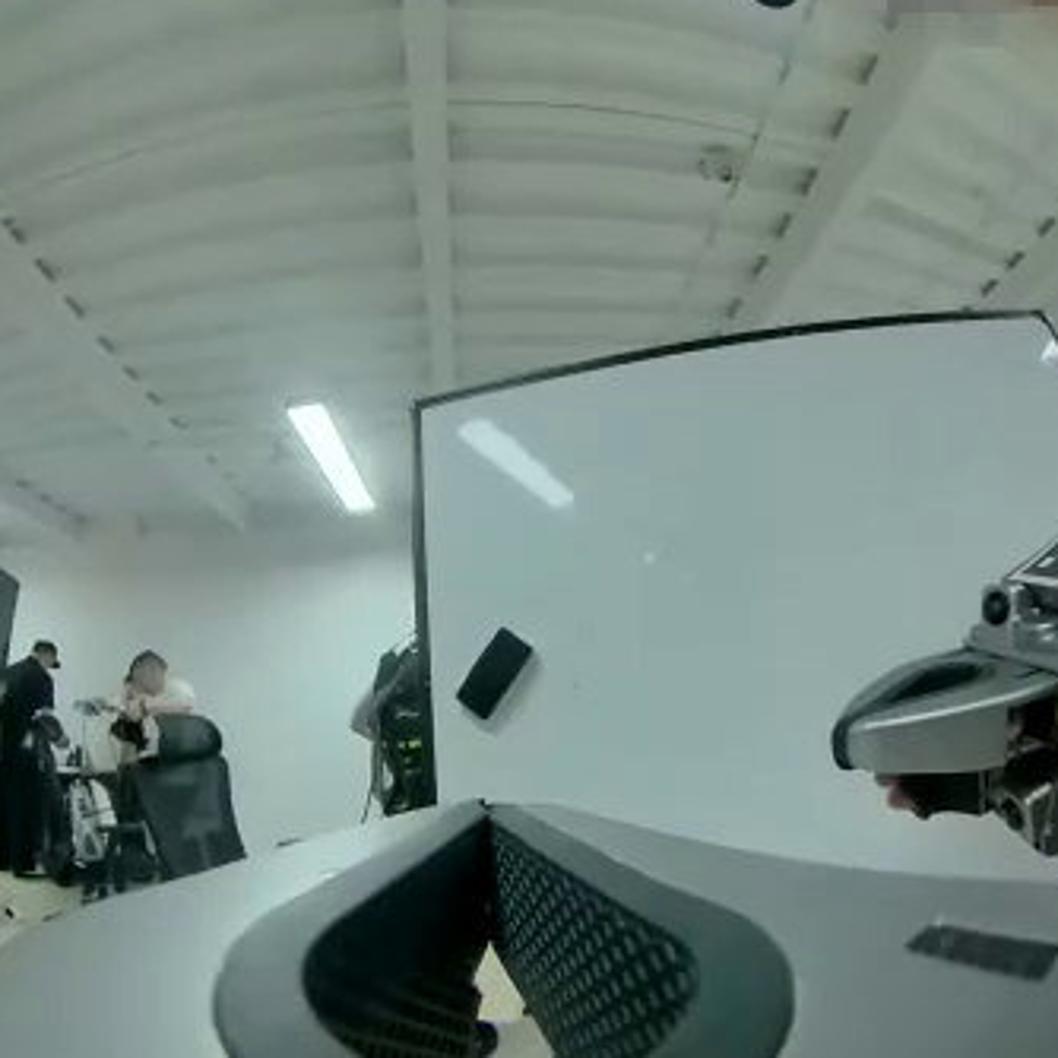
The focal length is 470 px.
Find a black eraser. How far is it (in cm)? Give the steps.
Pixel: (492, 676)
Edge pixels: (470, 710), (517, 639)
Apparent span = √((517 - 470)² + (710 - 639)²) = 85 px
True span ≈ 10.8 cm
Distance = focal length × true span / apparent span = 470 × 10.8 / 85 = 59.7 cm
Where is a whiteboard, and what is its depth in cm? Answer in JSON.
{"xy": [815, 549], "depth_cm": 54.6}
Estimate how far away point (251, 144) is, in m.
1.20
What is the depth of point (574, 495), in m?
0.66
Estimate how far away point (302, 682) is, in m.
3.49
